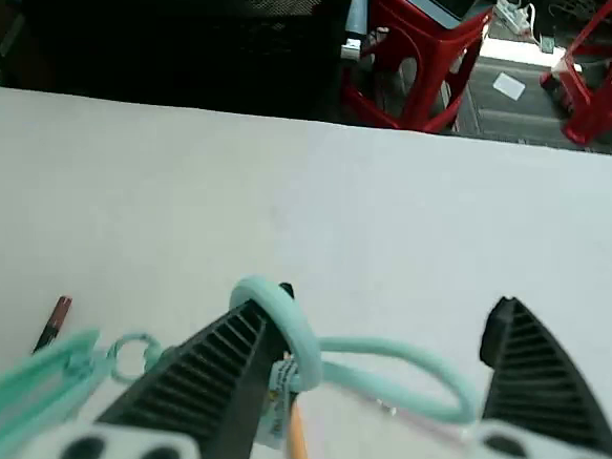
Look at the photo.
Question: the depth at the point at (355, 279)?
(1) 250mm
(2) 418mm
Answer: 2

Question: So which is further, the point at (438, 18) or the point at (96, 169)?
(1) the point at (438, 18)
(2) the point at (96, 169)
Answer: 1

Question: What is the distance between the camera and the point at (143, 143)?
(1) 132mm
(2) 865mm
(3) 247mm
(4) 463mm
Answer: 4

